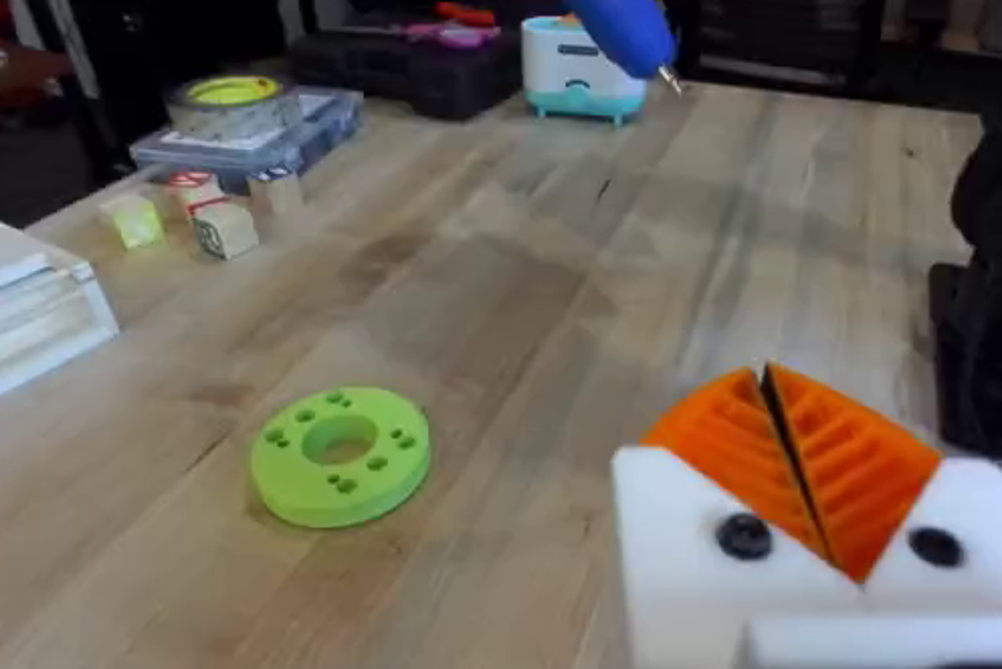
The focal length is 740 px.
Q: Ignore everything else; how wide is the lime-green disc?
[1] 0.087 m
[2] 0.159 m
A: 1
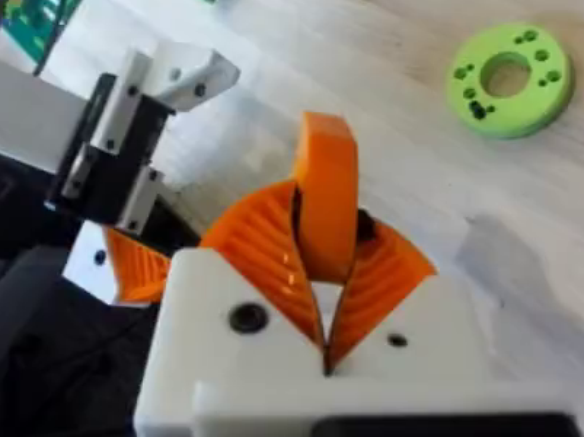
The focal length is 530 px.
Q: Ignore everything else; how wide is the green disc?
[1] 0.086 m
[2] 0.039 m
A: 1
